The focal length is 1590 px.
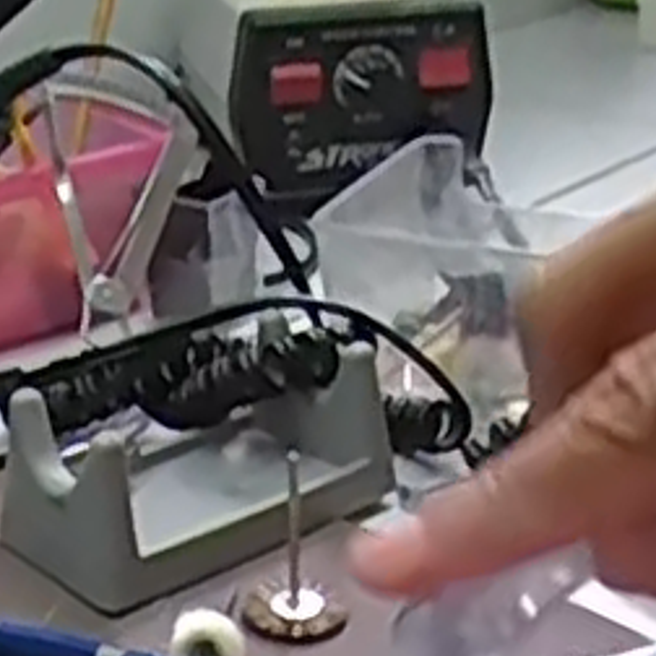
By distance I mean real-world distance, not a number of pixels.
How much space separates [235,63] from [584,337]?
0.42 meters

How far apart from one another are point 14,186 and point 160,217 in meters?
0.05

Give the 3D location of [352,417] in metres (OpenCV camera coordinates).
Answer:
(0.007, 0.024, 0.430)

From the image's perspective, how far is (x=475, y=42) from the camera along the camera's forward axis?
0.63m

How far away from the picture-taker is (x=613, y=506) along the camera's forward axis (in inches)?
8.56

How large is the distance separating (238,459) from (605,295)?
0.22 m

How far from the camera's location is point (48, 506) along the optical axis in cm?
38.6

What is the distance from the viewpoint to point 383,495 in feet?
1.43

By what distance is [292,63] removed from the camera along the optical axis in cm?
62.4

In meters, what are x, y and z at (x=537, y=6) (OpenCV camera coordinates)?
(0.132, -0.203, 1.043)

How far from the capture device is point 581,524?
21.8cm

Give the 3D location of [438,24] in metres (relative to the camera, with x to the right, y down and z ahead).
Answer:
(0.042, -0.117, 0.635)

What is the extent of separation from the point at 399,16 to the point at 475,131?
55 mm

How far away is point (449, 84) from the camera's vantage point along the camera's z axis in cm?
64.1

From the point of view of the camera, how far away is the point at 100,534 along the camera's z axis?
0.38 metres

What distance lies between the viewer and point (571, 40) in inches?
35.89
